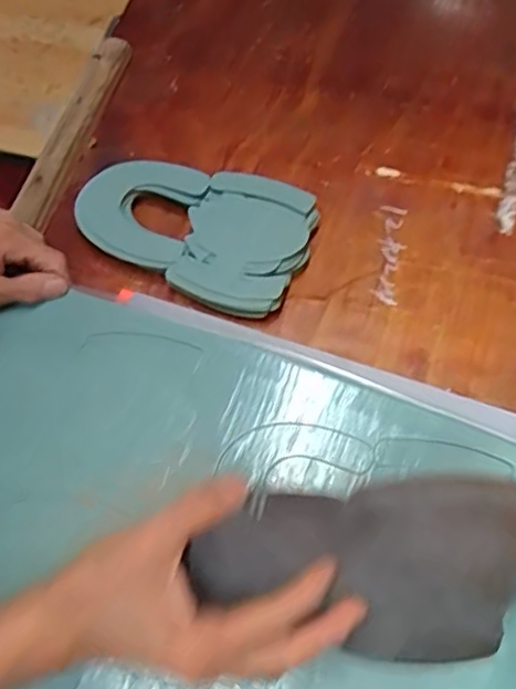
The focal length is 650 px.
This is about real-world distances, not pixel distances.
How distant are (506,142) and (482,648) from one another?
44.0 cm

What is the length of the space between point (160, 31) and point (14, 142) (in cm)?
33.2

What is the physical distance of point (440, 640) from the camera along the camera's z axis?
387 millimetres

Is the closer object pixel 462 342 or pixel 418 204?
pixel 462 342

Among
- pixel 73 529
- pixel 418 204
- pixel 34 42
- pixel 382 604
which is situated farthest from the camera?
pixel 34 42

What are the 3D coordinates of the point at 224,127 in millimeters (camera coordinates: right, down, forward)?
(-32, -209, 631)

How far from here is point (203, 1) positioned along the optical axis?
2.290 ft

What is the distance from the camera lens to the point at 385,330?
21.41 inches

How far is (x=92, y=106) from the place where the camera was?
626 mm

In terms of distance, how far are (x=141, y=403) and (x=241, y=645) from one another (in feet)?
0.66

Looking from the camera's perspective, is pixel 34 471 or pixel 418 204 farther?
pixel 418 204

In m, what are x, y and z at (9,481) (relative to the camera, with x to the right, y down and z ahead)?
(-0.180, 0.099, 0.477)

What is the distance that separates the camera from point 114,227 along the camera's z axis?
0.56 metres

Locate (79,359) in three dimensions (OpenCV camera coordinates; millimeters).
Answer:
(-140, 12, 514)

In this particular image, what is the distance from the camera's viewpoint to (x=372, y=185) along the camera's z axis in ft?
1.96

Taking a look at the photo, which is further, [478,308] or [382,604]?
[478,308]

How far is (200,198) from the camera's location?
57.3 cm

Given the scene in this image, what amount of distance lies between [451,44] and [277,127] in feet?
0.69

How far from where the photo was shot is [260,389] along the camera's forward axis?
0.48 metres

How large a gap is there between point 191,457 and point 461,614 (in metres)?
0.20

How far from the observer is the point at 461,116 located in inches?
24.40

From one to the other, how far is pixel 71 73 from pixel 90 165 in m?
0.41

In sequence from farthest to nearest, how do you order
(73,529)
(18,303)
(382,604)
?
(18,303)
(73,529)
(382,604)
